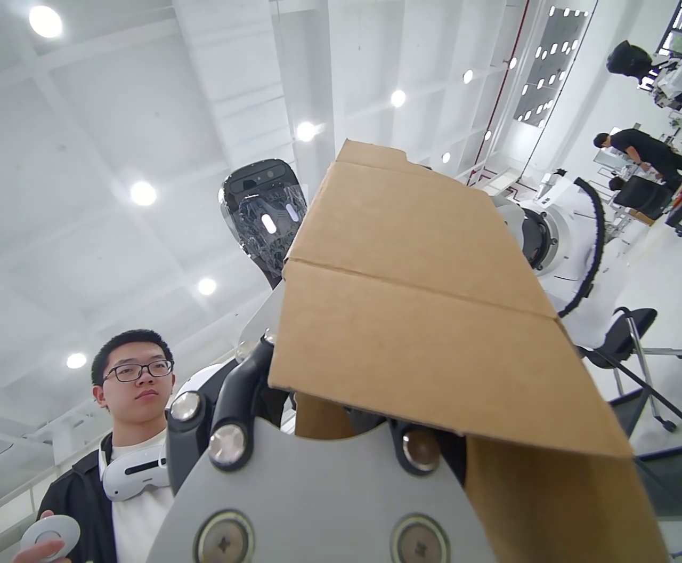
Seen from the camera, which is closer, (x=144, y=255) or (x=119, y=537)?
(x=119, y=537)

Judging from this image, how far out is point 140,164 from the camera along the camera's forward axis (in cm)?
344.1

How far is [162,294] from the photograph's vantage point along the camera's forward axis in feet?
15.56

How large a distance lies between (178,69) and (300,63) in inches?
66.78

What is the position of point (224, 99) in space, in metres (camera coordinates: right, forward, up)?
(-1.426, 3.432, 2.465)

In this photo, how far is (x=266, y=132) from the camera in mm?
3988

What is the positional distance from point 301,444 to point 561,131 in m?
8.28

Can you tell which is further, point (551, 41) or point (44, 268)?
point (551, 41)

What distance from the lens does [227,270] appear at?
521.6 cm

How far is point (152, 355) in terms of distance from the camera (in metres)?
0.67

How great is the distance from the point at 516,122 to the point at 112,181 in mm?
8926

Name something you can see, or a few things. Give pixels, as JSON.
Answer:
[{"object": "cardboard", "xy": [416, 319]}]

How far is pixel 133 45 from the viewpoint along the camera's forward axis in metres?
2.65

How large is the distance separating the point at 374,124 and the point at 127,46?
382.2cm

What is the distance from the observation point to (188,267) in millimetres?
4773

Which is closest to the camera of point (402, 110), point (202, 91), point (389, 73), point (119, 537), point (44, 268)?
point (119, 537)

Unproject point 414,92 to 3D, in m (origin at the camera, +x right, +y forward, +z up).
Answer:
(1.697, 4.754, 3.603)

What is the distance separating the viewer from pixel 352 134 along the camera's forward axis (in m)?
4.69
